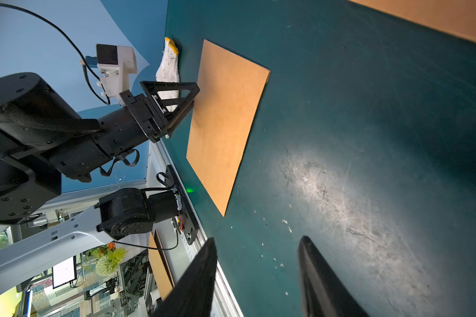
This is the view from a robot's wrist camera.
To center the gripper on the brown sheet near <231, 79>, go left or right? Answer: left
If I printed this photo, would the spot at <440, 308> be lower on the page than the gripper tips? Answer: yes
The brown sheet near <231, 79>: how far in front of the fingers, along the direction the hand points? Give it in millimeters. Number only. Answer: 218
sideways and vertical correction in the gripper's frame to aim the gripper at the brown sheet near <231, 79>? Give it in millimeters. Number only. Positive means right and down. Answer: (-36, -54)
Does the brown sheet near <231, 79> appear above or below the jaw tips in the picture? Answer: above
